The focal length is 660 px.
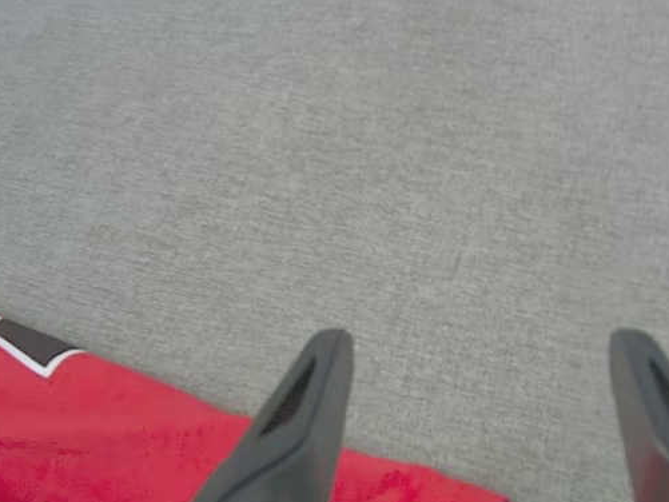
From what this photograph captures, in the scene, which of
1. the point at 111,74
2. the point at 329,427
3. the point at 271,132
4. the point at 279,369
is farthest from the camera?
the point at 111,74

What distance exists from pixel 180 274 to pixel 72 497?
3.20 inches

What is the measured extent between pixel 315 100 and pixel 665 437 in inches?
9.00

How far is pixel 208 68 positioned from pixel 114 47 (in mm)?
57

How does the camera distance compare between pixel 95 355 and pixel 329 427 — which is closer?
pixel 329 427

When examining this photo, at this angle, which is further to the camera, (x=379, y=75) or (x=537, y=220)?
(x=379, y=75)

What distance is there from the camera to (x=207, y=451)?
201 mm

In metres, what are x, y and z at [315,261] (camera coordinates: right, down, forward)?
(-0.006, 0.003, 0.236)

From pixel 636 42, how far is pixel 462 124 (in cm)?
8.3

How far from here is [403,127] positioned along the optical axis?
0.26 m

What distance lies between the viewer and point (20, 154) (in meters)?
0.31

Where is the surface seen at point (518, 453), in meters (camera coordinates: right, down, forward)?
(0.053, 0.059, 0.182)

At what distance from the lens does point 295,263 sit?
23.8 centimetres

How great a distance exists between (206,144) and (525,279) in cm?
14.4

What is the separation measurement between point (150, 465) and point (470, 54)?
19.8cm

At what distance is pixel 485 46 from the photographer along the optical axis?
0.28 metres

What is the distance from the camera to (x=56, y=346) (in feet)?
0.77

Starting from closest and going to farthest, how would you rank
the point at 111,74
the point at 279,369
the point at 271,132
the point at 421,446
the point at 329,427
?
the point at 329,427 → the point at 421,446 → the point at 279,369 → the point at 271,132 → the point at 111,74

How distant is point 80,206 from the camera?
0.28 m

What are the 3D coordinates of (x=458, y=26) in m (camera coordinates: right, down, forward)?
(0.054, -0.099, 0.289)

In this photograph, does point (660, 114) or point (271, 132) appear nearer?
point (660, 114)

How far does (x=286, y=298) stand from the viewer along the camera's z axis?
23.1 centimetres

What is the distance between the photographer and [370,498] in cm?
18.0
